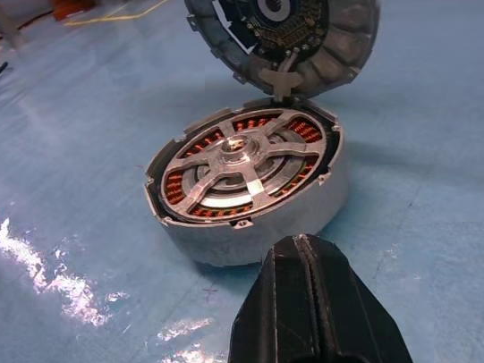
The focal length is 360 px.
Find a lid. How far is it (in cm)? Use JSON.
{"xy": [302, 44], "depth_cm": 16.5}
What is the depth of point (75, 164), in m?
0.291
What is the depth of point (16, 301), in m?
0.191
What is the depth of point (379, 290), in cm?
13.4
